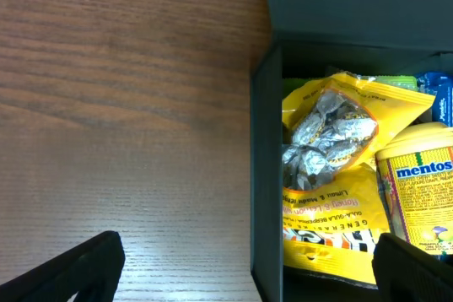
In a Cartesian frame with y pointing up over the image, would subtracting the y of the lid at (430, 136) from the y of the yellow plastic bottle at (428, 191) give a negative or positive number?
Answer: negative
On a centred gripper, which side is a bumper pad against the yellow plastic bottle at (428, 191) least needed, left or right?
Answer: left
If the gripper pulled the yellow plastic bottle at (428, 191) sideways toward itself, which way would the yellow plastic bottle at (428, 191) slide, right or left, from the camera's view?
Answer: left
